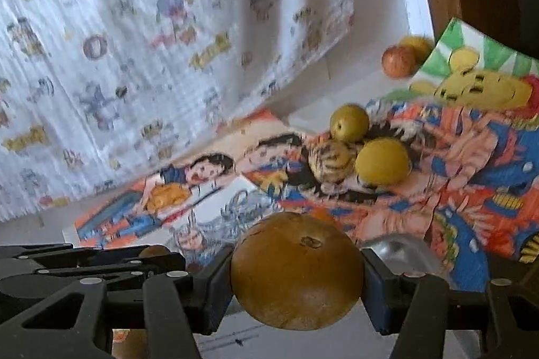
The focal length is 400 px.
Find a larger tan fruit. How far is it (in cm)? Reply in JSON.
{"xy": [296, 272], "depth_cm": 11.7}
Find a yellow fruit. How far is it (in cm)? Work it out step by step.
Location: (384, 164)
Edge pixels: (356, 162), (410, 162)
Apparent size = 410 - 356 = 54 px
Physical size ~ 6.2 cm
Depth = focal length * physical size / apparent size = 400 * 6.2 / 54 = 45.9 cm
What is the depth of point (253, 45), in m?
0.613
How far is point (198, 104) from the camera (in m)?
0.590
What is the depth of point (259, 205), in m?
0.486
